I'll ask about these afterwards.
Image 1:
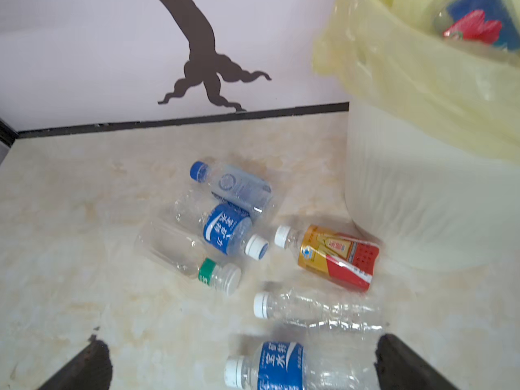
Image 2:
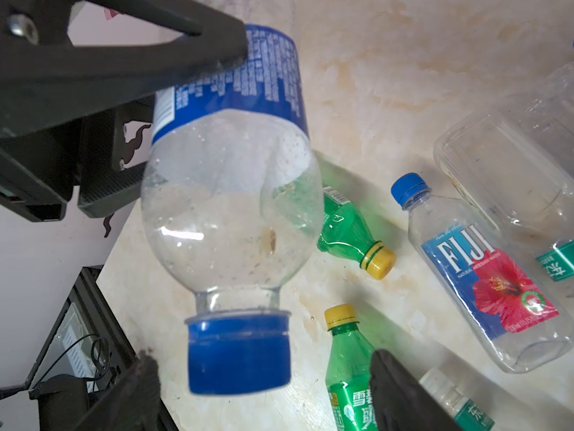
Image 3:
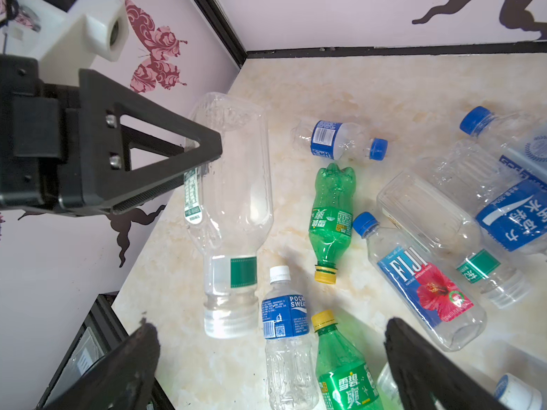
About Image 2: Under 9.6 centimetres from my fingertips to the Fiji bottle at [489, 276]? No
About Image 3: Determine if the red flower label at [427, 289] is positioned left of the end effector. No
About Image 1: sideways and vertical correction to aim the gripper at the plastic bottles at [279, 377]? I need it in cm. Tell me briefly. Move 4.1 centimetres right and 20.5 centimetres down.
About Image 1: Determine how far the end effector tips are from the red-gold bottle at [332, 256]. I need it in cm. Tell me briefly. 27.2 centimetres from the fingertips.
